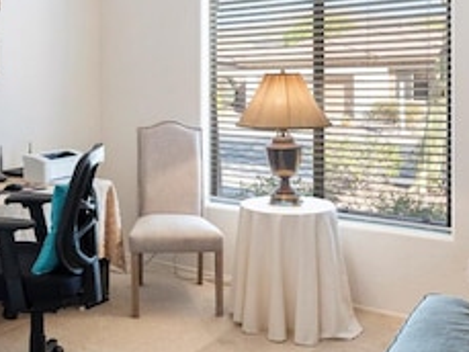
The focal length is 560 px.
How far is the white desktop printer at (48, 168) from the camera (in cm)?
314.3
